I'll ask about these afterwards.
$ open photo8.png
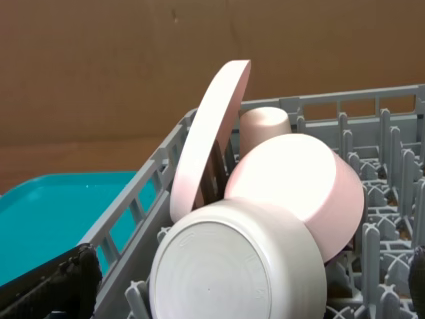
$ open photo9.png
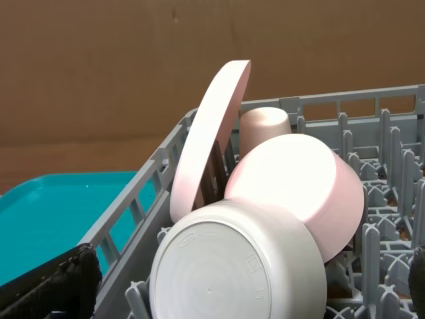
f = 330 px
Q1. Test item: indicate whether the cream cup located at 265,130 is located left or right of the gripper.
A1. right

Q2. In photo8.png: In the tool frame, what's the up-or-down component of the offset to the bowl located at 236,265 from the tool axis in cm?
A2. down by 6.8

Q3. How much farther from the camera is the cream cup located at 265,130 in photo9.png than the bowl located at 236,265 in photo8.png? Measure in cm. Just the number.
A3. 17.2

